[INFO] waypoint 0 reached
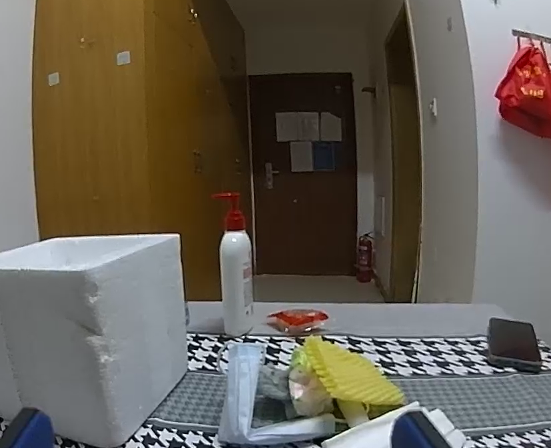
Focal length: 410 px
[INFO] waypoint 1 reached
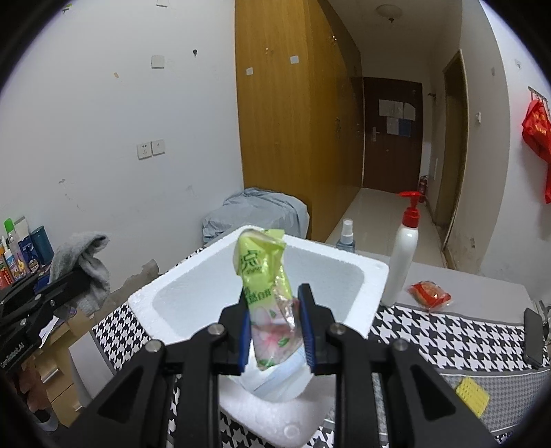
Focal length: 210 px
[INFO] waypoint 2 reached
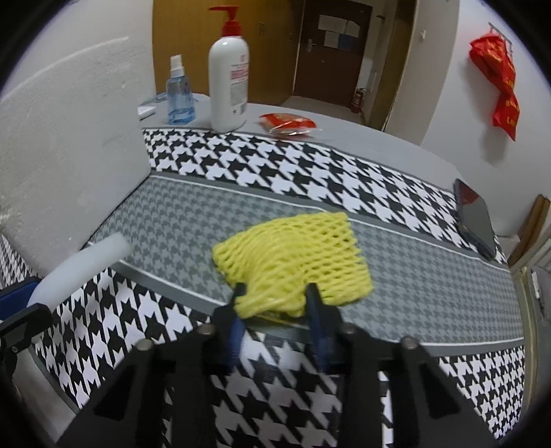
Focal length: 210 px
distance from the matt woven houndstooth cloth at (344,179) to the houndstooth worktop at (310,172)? 0.04 m.
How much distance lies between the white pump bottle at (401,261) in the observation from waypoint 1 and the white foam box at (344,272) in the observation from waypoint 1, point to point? 0.16 m.
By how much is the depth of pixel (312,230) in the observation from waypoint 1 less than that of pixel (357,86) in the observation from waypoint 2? 1.07 m.
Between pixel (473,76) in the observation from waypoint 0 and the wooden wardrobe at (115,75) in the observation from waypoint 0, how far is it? 1.42 m.
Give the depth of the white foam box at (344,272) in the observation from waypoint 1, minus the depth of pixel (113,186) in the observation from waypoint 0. -1.43 m.
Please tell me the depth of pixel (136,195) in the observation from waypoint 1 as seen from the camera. 0.92 m.
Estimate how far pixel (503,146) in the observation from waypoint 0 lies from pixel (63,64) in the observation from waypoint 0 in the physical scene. 1.85 m.
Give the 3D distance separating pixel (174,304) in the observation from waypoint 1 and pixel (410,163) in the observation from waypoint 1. 3.87 m.
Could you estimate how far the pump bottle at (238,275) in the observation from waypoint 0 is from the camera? 0.55 m.
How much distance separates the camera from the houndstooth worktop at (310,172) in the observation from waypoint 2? 0.22 m.
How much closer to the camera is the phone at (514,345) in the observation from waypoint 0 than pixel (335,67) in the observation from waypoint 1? 0.97 m.
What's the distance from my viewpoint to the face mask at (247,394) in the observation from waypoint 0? 0.31 m.
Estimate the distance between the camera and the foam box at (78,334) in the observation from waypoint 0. 0.27 m.
